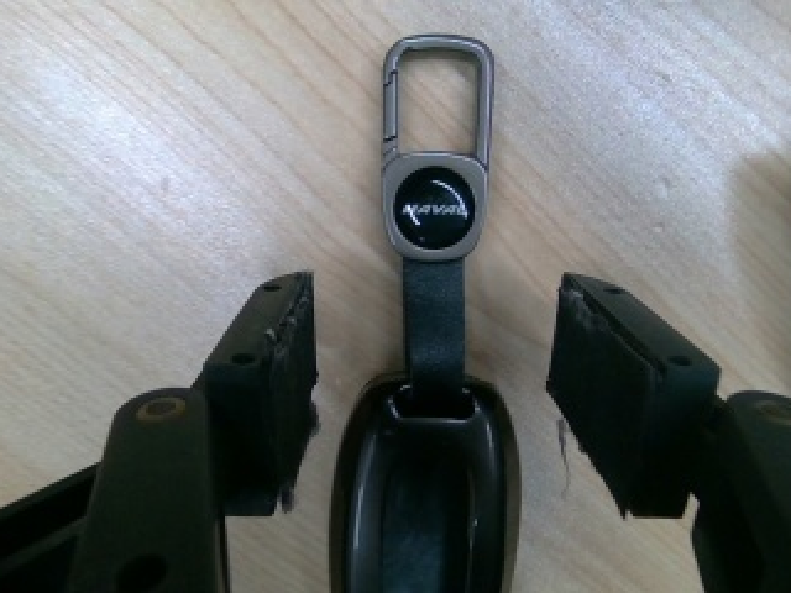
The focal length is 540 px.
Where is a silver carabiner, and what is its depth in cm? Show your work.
Position in the image: (433, 181)
Edges: (438, 35), (438, 260)
Size in the image = 260 - 35 = 225 px
Real size ≈ 4.3 cm
Depth = focal length × real size / size in the image = 540 × 4.3 / 225 = 10.3 cm
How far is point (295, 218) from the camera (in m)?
0.114
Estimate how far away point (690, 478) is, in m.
0.072
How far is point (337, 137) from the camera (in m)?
0.110
